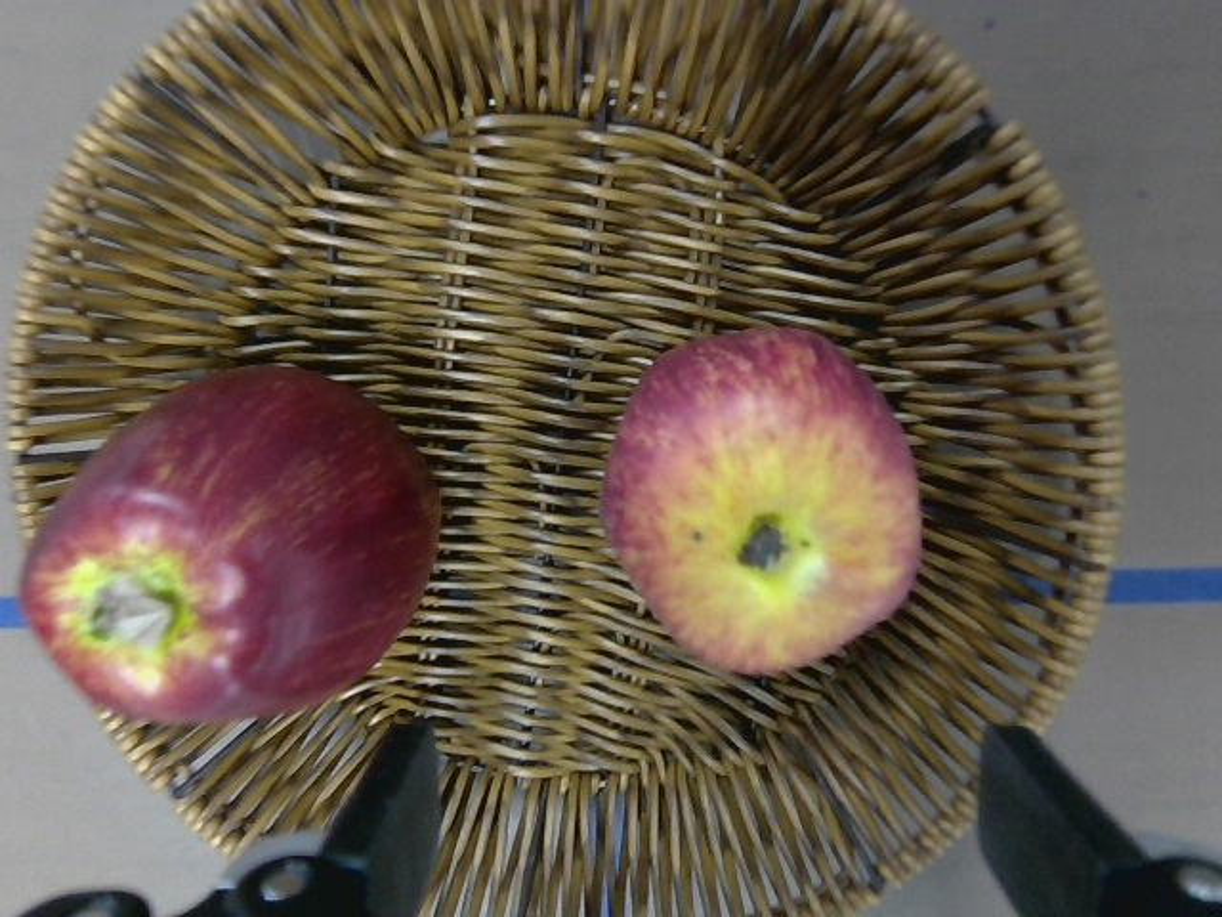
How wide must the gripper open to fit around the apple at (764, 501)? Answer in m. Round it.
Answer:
Close to 0.06 metres.
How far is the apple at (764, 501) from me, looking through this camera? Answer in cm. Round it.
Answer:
It's about 18 centimetres away.
